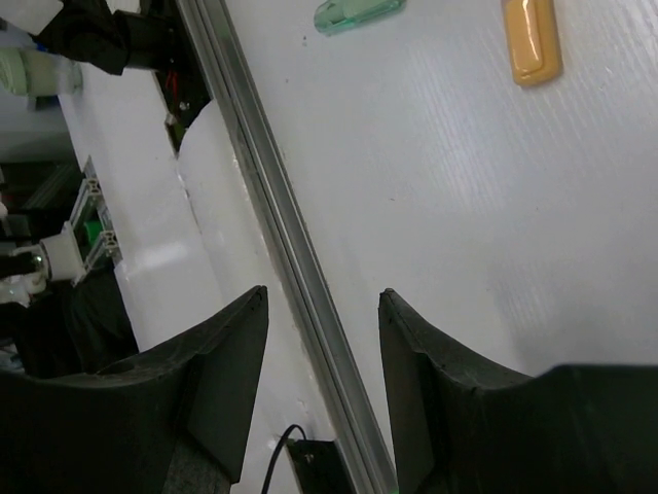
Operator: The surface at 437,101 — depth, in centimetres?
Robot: 27.6 centimetres.
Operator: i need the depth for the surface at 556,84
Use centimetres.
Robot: 22.4 centimetres.
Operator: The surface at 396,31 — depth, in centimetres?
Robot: 28.8 centimetres.
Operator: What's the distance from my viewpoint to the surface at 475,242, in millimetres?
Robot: 277 millimetres.
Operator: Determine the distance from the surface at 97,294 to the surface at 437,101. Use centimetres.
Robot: 96.5 centimetres.
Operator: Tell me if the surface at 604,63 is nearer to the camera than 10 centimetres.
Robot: No.
